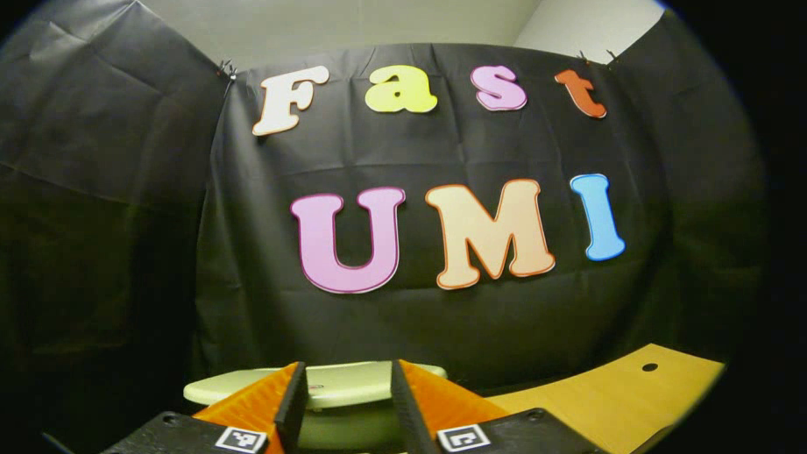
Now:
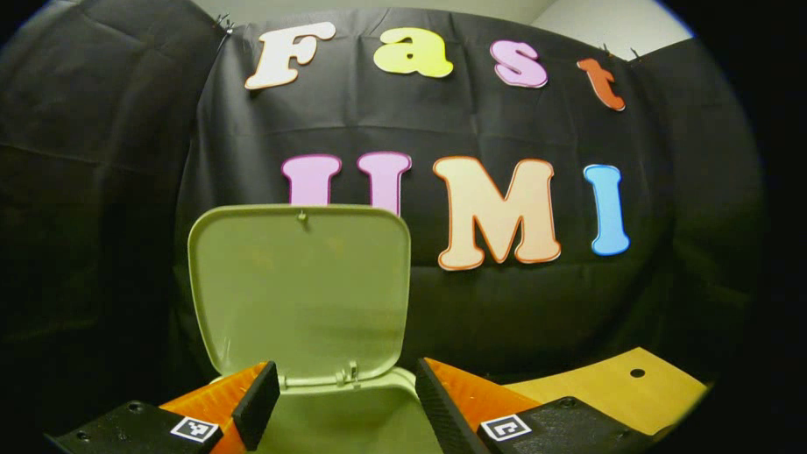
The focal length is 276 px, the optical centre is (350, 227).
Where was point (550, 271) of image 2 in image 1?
[547, 281]
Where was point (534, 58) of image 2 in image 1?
[513, 79]
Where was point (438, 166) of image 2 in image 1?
[430, 196]
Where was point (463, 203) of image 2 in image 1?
[456, 228]
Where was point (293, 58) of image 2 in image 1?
[293, 103]
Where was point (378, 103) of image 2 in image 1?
[372, 143]
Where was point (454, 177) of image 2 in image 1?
[445, 205]
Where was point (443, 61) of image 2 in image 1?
[428, 96]
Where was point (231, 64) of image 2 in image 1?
[238, 110]
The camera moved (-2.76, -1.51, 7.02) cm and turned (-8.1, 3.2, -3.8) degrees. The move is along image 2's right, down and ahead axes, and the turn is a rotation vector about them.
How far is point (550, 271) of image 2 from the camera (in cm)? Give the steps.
In image 1: (547, 281)
Lens distortion: too large to triangulate
Estimated depth ≈ 53.7 cm
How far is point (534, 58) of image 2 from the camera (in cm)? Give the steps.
In image 1: (513, 79)
Lens distortion: too large to triangulate
Estimated depth ≈ 55.7 cm
